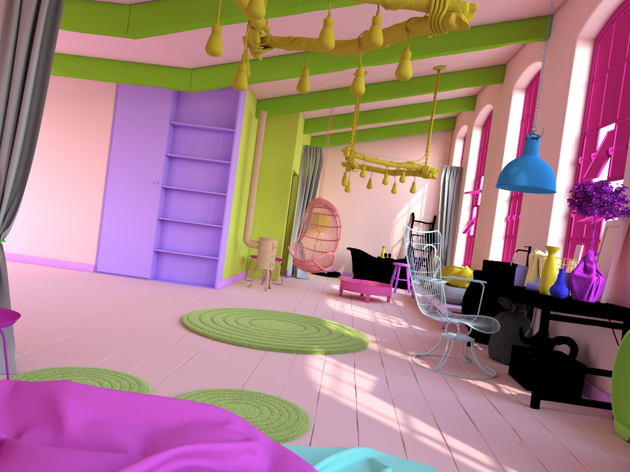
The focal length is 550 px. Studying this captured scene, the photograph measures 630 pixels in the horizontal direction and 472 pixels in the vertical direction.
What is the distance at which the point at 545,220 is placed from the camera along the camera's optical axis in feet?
20.1

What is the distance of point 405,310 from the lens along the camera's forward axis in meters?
8.49

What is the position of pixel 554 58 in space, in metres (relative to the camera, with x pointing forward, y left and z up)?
(6.55, -2.88, 2.21)

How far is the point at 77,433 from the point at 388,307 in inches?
281

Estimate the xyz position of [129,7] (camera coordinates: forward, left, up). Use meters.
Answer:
(5.09, 1.73, 2.20)

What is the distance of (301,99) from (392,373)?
582 cm

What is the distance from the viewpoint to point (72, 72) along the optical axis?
7.21 meters

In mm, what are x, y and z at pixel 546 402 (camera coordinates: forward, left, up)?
(4199, -1778, -1232)

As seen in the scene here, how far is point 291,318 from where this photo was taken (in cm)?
610

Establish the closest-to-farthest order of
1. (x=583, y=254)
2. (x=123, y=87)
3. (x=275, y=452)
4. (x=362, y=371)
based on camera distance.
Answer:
(x=275, y=452) → (x=362, y=371) → (x=583, y=254) → (x=123, y=87)

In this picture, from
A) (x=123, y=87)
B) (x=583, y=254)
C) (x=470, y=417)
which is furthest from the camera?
(x=123, y=87)

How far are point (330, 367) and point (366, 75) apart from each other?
5.49m

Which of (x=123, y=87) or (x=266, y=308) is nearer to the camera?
(x=266, y=308)

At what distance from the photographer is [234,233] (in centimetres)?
872

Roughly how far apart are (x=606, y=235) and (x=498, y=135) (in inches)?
179

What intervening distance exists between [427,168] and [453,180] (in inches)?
116

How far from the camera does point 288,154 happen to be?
10.1 meters

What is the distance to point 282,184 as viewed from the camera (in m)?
10.1

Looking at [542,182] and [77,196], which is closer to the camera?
[542,182]

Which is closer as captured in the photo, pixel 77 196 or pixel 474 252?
pixel 77 196

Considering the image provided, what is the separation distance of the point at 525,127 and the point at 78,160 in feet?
21.8

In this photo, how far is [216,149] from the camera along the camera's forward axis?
8.16 meters

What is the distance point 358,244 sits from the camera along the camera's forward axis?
43.5ft
